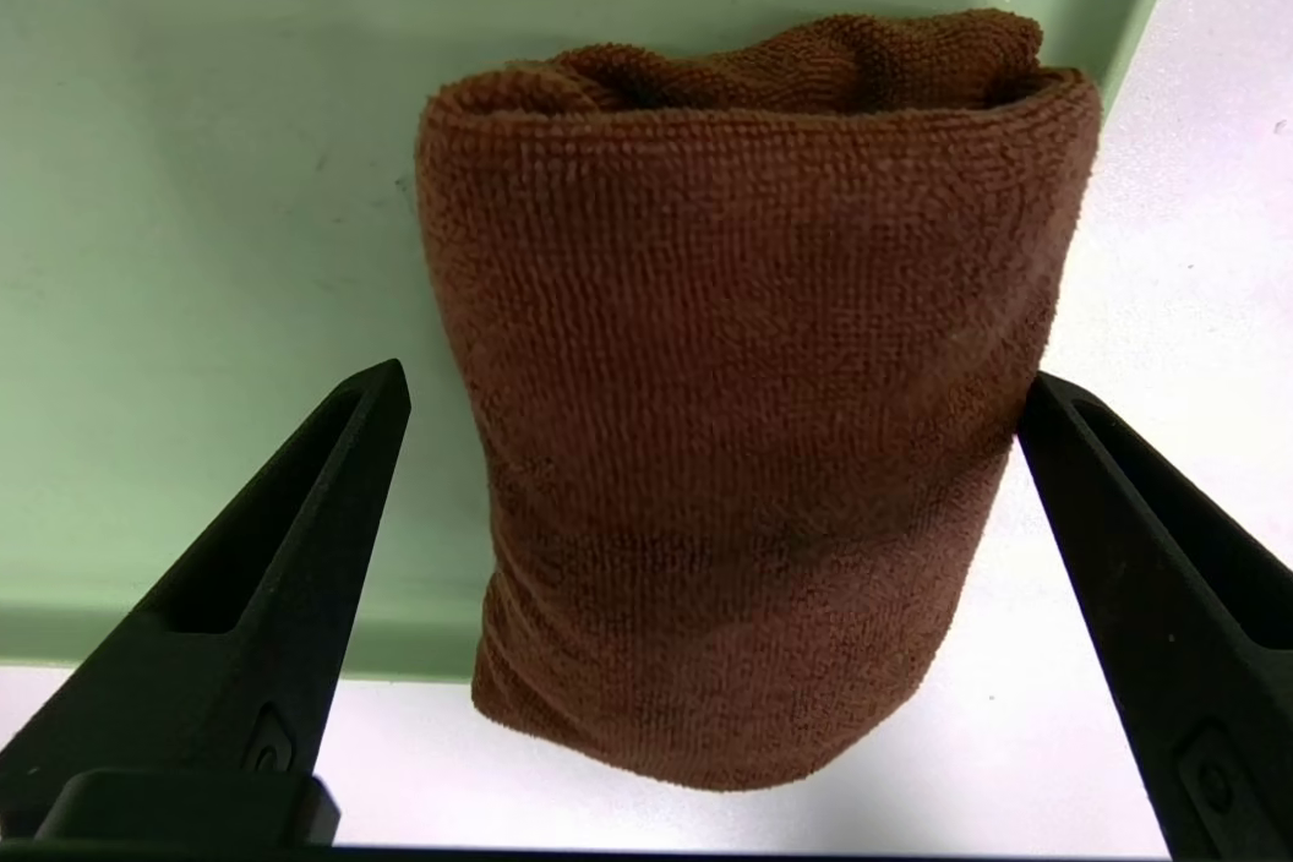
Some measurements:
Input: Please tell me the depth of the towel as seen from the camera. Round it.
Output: 9 cm
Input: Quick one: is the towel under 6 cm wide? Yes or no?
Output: no
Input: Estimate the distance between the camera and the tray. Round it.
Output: 14 cm
